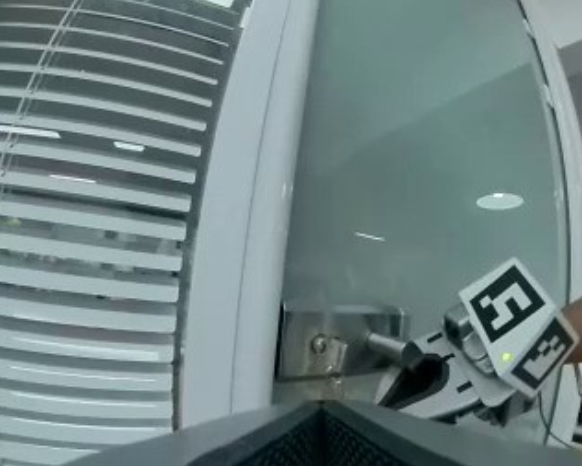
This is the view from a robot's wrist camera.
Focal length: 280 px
Who's farther from the camera here, the spot at <319, 201> or the spot at <562, 349>?
spot at <319, 201>

Distance from camera to the spot at <400, 21>: does it exceed 35 inches?
No.

Now determine: the spot at <150, 98> or the spot at <424, 87>, which is farther from the camera?
spot at <424, 87>

Would you say the spot at <334, 454> is behind the spot at <516, 277>, depth-wise, from the camera's view?
No.

Work out how far the spot at <424, 87> is from the spot at <400, 21>. Answer in inches. Digits only.
4.9

Determine the distance from the spot at <319, 201> to the spot at <334, 454>. Answer in inches. Digits only.
8.6

